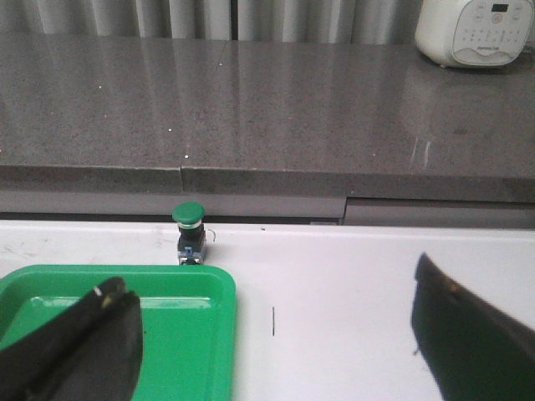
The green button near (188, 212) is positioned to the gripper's left.
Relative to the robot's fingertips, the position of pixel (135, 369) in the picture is lower.
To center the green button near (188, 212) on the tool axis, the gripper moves 9.7 centimeters left and 12.5 centimeters down.
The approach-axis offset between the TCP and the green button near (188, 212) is 35.2 centimeters.
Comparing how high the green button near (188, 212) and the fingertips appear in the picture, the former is higher.
